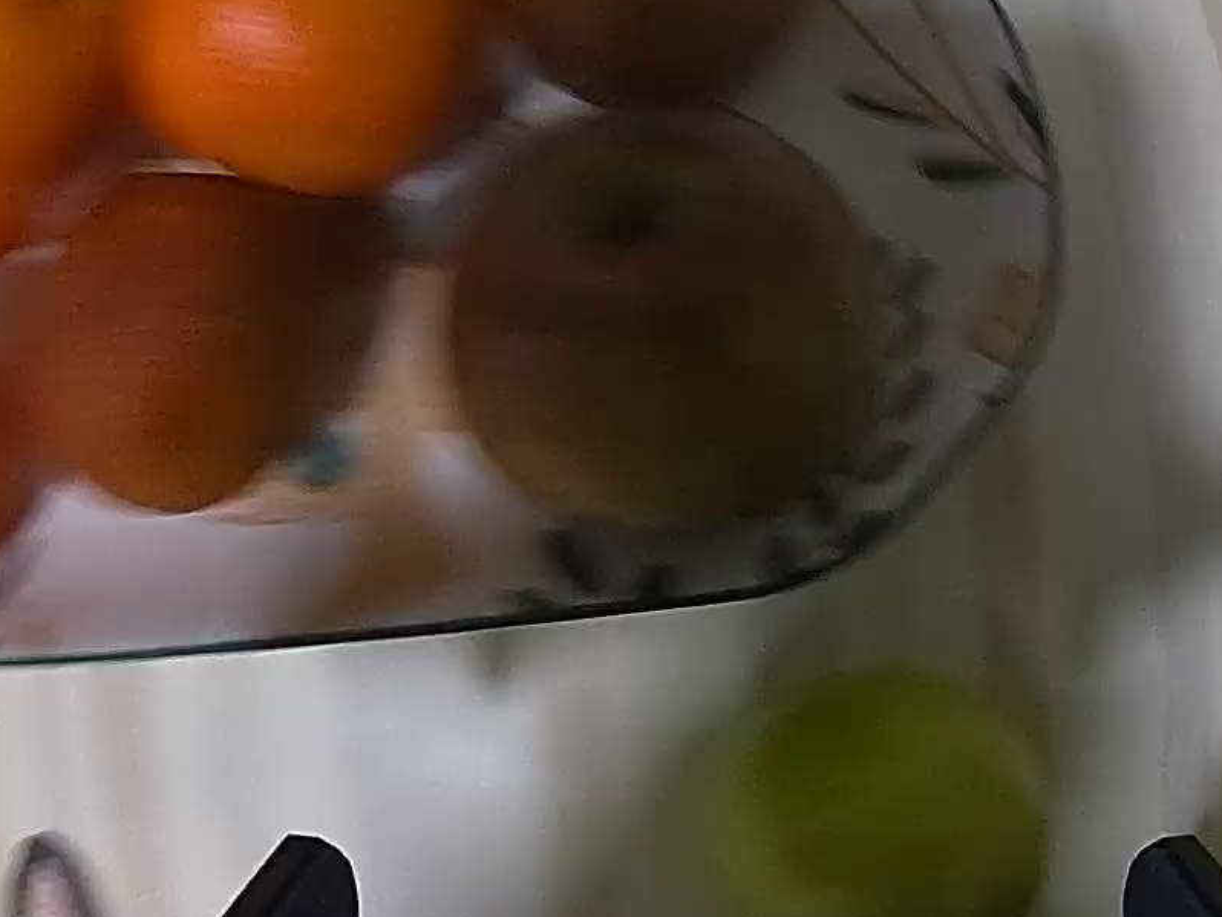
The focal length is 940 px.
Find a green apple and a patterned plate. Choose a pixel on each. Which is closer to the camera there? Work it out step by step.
Green apple: at (869, 810), depth ≈ 12.0 cm
Patterned plate: at (902, 84), depth ≈ 16.0 cm
Comparison: 12.0 < 16.0
Closer: green apple
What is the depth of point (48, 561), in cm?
14.4
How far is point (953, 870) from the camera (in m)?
0.119
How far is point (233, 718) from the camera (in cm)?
15.9
